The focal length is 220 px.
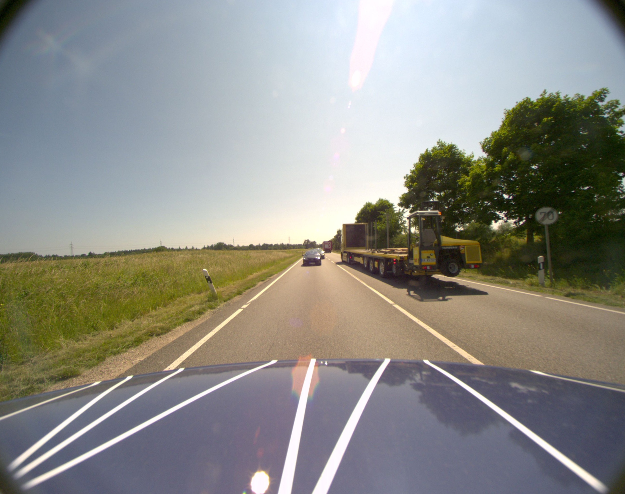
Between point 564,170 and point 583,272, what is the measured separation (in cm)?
532

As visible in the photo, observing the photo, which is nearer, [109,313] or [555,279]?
[109,313]

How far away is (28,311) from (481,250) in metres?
11.5

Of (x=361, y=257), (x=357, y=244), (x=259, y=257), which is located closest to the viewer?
(x=361, y=257)

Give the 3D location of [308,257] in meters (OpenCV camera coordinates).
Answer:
(-0.44, 0.76, 19.56)

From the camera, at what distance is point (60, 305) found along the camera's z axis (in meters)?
6.25

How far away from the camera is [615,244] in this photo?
28.9ft

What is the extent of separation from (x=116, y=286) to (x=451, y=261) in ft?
35.1

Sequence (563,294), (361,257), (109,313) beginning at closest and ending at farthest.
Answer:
(109,313)
(563,294)
(361,257)

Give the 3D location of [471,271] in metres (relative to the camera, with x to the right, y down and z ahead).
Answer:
(4.14, 0.58, 5.77)

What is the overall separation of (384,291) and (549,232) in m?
10.1

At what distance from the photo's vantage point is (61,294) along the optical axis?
272 inches

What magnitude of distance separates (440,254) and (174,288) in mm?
8818

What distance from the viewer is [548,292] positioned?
7.02 m

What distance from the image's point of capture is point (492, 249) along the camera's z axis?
18.6 ft

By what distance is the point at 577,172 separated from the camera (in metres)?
10.4

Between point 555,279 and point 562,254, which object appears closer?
point 555,279

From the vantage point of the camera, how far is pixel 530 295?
6797mm

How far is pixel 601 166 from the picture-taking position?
10620 millimetres

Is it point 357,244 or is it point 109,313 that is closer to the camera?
point 109,313

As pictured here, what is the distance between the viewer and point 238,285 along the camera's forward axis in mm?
11002

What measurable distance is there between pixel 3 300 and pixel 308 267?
15.1m

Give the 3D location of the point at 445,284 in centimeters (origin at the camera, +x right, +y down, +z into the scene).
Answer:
(407, 107, 680)
